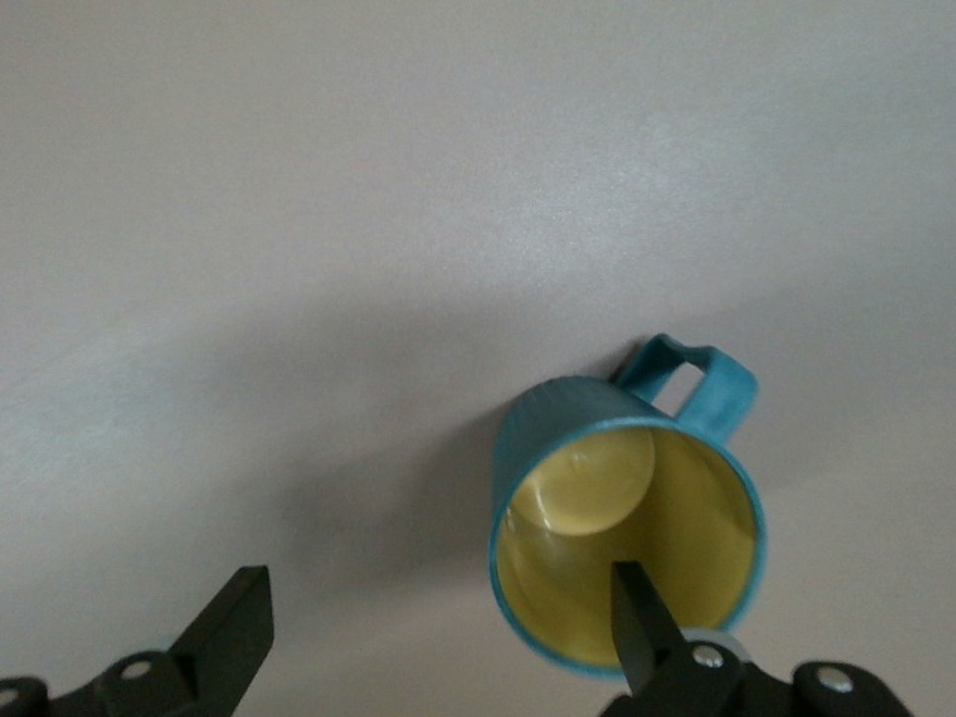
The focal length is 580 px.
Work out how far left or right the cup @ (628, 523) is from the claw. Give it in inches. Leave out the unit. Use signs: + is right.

3.1

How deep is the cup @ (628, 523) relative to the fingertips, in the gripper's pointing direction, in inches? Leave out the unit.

3.8

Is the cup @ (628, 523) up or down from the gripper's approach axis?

down

